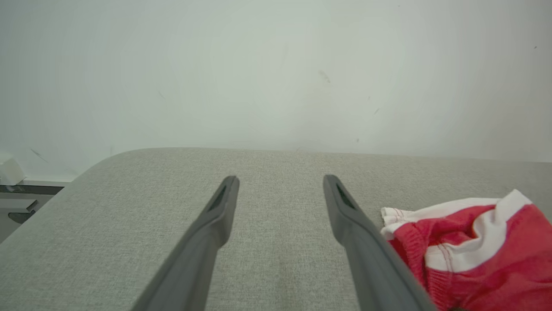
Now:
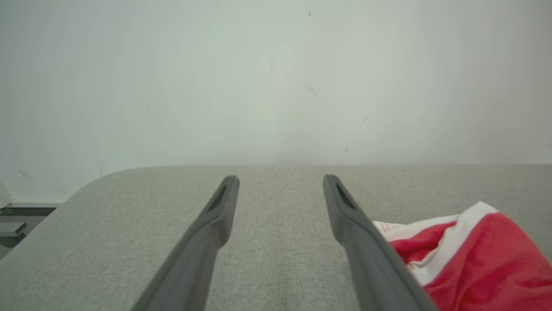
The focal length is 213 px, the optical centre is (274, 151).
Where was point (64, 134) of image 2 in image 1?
[75, 113]
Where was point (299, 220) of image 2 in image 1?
[311, 204]
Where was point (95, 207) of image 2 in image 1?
[108, 183]
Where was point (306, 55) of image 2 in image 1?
[321, 40]
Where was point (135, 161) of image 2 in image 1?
[144, 143]
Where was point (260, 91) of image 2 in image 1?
[271, 77]
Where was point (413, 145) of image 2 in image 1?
[424, 139]
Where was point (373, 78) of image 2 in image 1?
[388, 67]
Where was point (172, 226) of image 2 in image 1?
[184, 203]
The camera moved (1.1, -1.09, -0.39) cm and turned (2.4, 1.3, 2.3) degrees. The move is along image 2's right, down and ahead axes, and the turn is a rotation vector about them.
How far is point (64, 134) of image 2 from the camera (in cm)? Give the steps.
In image 1: (75, 113)
Lens distortion: too large to triangulate
Depth by eye ≈ 55.8 cm
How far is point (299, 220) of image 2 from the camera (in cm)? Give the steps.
In image 1: (311, 204)
Lens distortion: small
Corrected for the turn = (311, 204) rotated by (-2.4, -1.3, -2.3) degrees = (309, 212)
Parallax in x = 309 - 299 = 10 px
Pixels from centre = 309 - 274 = 35 px
Depth = (focal length × move right - pixels from centre × move ahead) / parallax = (213 × 1.1 - 35 × (-0.39)) / 10 = (234.3 - (-13.65)) / 10 = 247.95 / 10 = 24.8 cm
